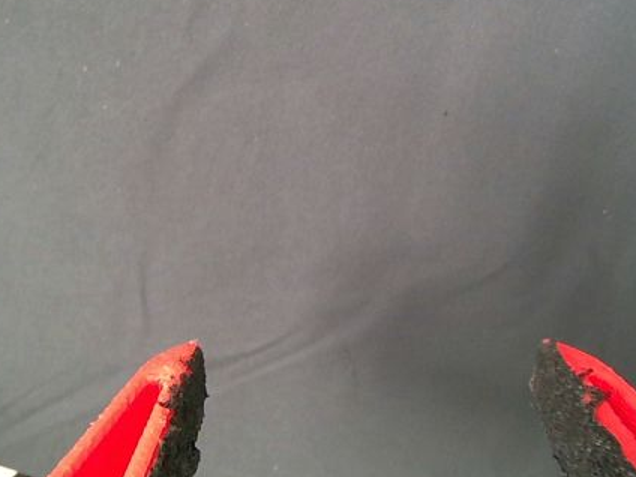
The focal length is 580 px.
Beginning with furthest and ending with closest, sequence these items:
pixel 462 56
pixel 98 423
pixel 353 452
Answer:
pixel 353 452 > pixel 462 56 > pixel 98 423

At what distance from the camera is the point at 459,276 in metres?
0.190

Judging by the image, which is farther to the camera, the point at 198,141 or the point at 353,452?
the point at 353,452

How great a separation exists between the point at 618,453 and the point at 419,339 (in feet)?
0.407

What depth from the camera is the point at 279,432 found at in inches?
8.51

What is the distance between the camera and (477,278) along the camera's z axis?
7.45 inches

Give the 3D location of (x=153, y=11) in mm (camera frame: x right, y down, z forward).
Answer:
(-51, -71, 178)

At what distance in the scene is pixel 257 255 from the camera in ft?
0.646

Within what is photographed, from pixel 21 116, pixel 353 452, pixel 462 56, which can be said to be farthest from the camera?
pixel 353 452

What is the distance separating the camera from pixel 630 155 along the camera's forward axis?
17.2 centimetres

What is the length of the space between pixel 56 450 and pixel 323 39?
188mm

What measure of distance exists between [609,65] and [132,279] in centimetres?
16.9

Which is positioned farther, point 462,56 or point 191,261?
point 191,261

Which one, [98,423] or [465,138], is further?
[465,138]

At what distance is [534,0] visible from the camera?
0.164 metres

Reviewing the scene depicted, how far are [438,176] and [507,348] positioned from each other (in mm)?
64

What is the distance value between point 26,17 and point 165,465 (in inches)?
6.49

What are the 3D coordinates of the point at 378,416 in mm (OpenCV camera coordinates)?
(22, 64, 209)

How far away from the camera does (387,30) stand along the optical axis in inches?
6.73

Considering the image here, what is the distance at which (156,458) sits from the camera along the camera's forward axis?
7.2 cm

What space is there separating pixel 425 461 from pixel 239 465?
71 millimetres

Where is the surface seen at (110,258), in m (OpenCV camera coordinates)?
(-0.073, 0.007, 0.204)

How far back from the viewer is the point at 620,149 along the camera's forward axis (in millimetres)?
172
